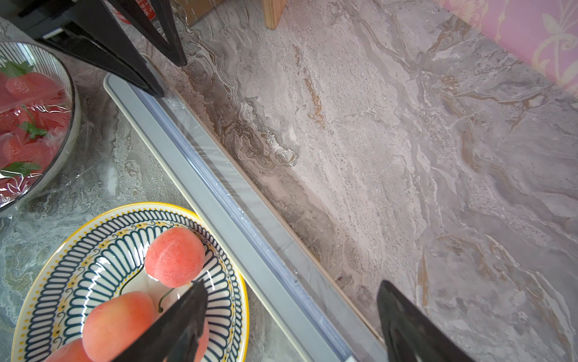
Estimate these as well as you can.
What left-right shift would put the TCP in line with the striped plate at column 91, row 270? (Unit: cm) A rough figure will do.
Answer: 21 centimetres to the left
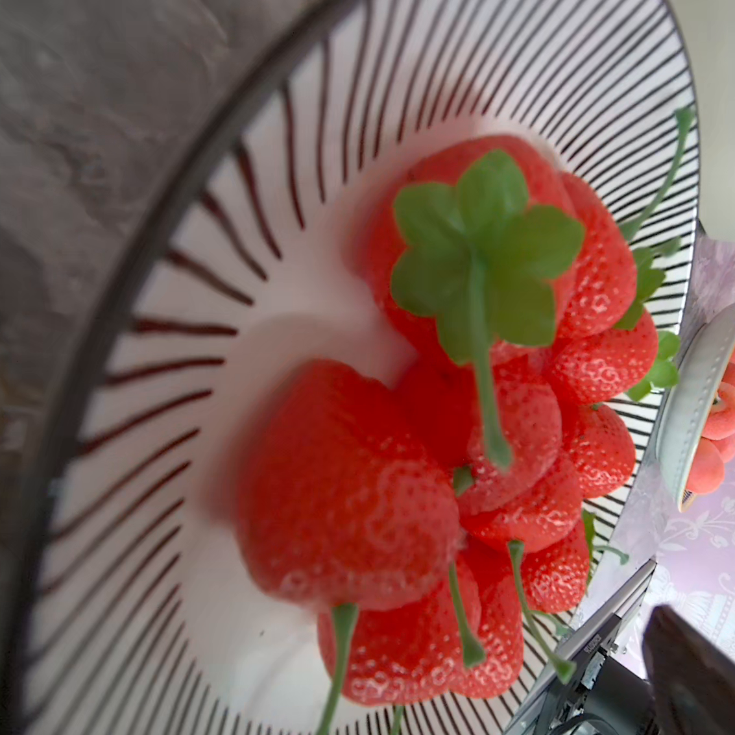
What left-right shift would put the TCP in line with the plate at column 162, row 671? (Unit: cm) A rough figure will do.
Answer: 5 centimetres to the left
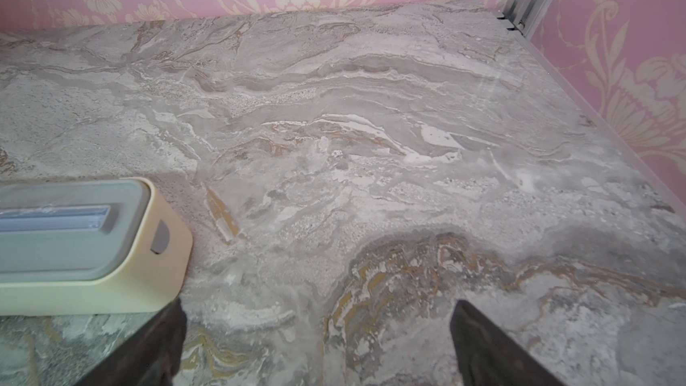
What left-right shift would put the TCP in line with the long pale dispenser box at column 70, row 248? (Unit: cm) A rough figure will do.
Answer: 12 centimetres to the left
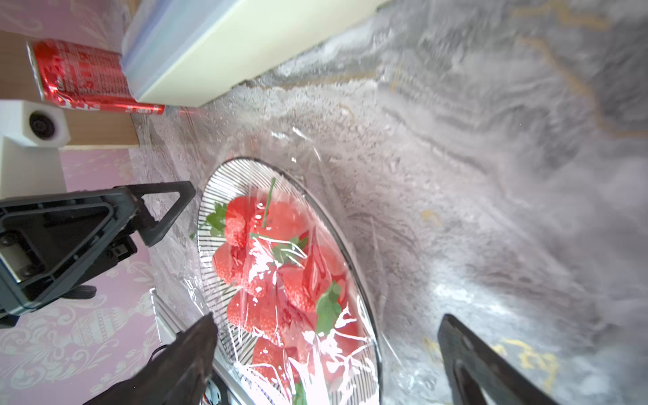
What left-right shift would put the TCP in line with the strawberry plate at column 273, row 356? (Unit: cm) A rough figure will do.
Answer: 3 centimetres to the left
